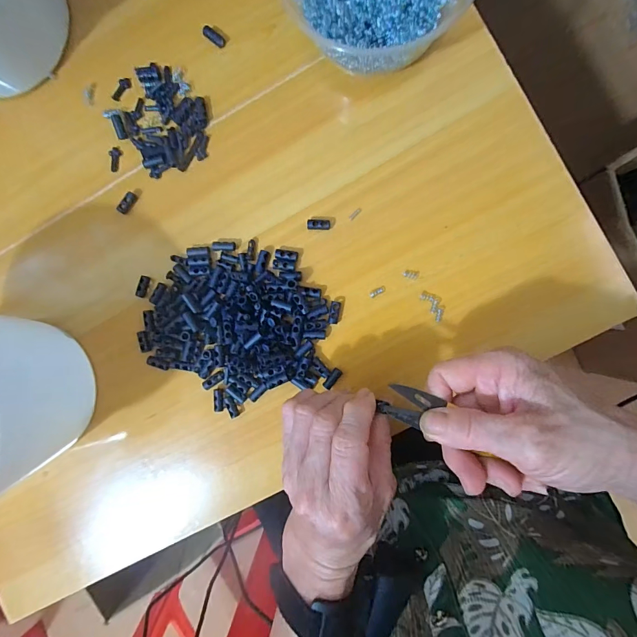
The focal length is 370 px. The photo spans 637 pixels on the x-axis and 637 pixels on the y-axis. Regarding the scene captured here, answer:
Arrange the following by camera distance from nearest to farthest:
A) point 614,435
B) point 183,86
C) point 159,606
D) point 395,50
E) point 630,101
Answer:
1. point 614,435
2. point 395,50
3. point 183,86
4. point 159,606
5. point 630,101

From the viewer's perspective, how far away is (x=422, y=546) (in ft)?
0.992

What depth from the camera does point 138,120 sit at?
311 millimetres

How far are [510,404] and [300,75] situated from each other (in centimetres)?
28.9

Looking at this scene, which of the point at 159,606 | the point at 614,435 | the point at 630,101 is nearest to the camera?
the point at 614,435

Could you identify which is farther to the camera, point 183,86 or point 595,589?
point 183,86

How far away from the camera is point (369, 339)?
0.297 m

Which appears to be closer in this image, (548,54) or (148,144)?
(148,144)

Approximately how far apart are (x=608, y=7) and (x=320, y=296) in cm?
97.7

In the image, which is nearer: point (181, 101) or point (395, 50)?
point (395, 50)

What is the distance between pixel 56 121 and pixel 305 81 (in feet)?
0.735

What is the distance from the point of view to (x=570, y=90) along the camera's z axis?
853 millimetres

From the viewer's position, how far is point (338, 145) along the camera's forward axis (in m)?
0.295

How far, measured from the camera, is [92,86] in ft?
1.041

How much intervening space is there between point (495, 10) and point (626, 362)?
0.834 meters

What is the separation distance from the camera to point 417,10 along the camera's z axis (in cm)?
27.2

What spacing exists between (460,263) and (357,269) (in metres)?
0.081

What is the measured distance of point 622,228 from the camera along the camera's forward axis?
0.502 meters

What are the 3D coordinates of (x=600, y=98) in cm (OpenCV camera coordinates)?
(63.2, -49.3, 81.9)

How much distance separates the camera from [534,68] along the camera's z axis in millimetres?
879

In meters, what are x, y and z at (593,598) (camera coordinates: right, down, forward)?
(0.144, 0.147, 0.192)

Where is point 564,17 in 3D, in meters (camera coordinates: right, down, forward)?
(0.538, -0.657, 0.798)

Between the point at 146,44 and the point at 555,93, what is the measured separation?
963 millimetres
